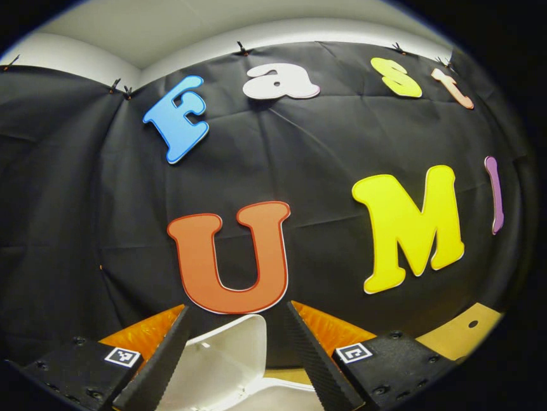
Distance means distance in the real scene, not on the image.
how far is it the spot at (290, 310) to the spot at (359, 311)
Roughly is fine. 363 millimetres.
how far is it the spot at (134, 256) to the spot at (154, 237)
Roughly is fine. 83 millimetres.
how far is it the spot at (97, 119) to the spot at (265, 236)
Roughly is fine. 718 millimetres.
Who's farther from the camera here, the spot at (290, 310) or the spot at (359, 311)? The spot at (359, 311).
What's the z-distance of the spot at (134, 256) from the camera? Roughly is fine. 415 millimetres.
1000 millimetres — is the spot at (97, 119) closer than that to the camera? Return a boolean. True
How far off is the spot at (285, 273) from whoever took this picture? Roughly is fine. 410 millimetres.
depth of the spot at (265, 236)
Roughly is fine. 432 millimetres.
